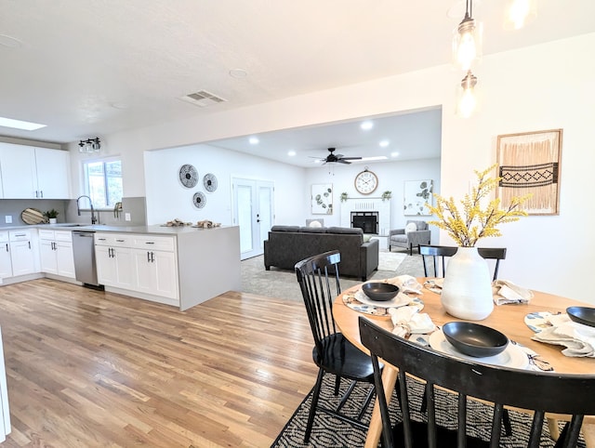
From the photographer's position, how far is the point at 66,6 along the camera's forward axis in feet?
5.52

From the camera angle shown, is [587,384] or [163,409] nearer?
[587,384]

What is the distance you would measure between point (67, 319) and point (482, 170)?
4496mm

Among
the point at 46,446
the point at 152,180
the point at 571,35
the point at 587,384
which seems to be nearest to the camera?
the point at 587,384

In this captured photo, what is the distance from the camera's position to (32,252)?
4578 millimetres

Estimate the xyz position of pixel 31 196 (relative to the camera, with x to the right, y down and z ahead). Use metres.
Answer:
(-4.58, -0.47, 4.75)

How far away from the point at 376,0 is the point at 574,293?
2.63 metres

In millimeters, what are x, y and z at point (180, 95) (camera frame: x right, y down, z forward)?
(-1304, -1439, 3090)

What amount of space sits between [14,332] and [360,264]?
432cm

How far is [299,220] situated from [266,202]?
6.64 feet

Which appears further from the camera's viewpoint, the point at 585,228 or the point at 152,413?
the point at 585,228

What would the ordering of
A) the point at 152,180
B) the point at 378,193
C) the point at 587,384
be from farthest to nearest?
the point at 378,193 > the point at 152,180 > the point at 587,384

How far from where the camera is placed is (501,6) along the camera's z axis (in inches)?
68.0

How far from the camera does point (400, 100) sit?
266 centimetres

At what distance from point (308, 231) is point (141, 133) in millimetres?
3166

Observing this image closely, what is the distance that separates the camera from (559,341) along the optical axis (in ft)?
3.08

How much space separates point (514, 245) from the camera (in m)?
2.37

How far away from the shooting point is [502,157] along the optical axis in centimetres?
232

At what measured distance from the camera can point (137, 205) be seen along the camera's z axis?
449cm

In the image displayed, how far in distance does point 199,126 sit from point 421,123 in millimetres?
3408

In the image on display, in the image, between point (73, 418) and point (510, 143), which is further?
point (510, 143)

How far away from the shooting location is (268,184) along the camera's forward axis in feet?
24.9

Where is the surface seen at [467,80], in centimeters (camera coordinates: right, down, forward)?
(90, -76, 147)
